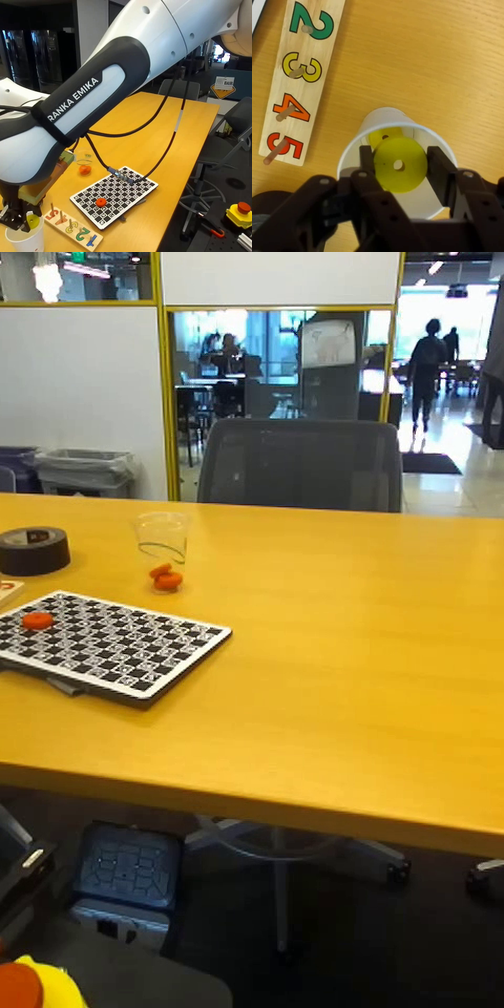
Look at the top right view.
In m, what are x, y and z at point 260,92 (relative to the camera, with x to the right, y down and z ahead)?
(-0.132, -0.038, 0.277)

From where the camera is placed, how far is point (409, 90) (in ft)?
0.936

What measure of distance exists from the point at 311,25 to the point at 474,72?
17.6 centimetres

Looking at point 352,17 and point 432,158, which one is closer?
point 432,158

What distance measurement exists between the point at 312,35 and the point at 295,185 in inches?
7.14

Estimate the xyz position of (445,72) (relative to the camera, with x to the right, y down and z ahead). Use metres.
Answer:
(0.071, -0.057, 0.281)

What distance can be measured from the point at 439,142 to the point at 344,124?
0.135 m

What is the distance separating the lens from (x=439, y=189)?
0.149 meters

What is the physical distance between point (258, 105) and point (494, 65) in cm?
26.1

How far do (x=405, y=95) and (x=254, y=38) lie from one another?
0.172 meters

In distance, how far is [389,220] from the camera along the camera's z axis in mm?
88

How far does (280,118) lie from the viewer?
25.5cm

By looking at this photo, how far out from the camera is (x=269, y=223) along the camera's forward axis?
0.088 meters

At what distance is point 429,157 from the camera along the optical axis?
0.168 m

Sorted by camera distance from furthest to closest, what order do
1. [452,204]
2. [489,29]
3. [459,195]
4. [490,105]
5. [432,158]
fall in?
1. [490,105]
2. [489,29]
3. [432,158]
4. [452,204]
5. [459,195]

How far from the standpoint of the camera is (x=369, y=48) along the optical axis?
0.884 feet

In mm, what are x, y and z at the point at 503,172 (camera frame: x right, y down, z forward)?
(148, 55, 320)

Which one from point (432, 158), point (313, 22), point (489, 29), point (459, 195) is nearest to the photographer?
point (459, 195)

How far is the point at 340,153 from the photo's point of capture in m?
0.304

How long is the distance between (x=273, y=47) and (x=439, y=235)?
0.249 m

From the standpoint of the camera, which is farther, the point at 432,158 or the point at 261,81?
the point at 261,81

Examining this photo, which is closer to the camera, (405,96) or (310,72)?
(310,72)

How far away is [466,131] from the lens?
303mm
